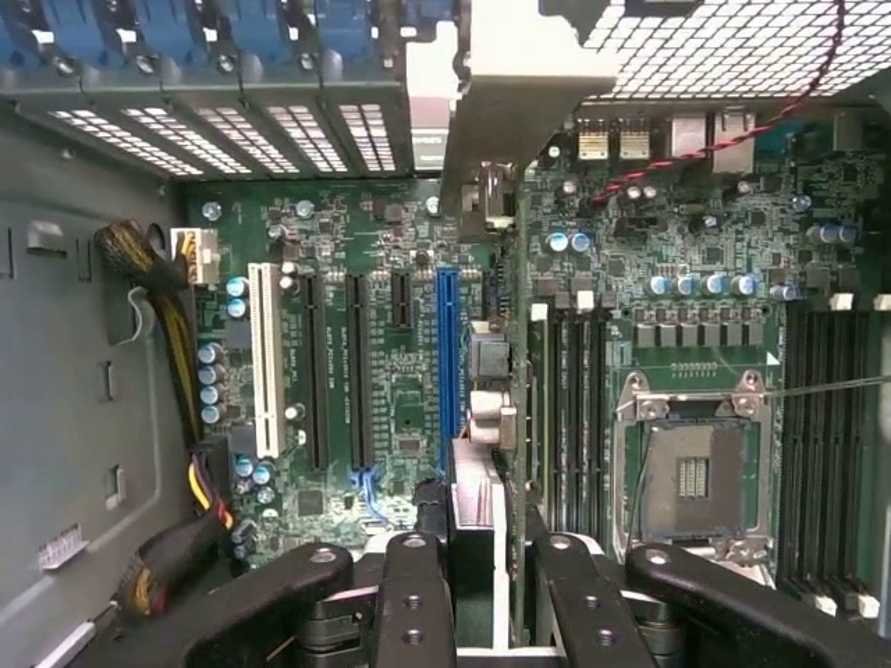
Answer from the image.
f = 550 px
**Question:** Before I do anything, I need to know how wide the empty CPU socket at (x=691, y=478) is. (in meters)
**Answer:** Just about 0.076 m.

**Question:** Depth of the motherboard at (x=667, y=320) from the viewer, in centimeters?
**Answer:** 25.3 cm or so.

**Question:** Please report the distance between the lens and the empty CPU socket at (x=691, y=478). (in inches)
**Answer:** Its depth is about 10.2 in.

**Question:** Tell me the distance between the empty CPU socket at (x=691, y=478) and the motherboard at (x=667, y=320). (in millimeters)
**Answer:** That's roughly 76 mm.

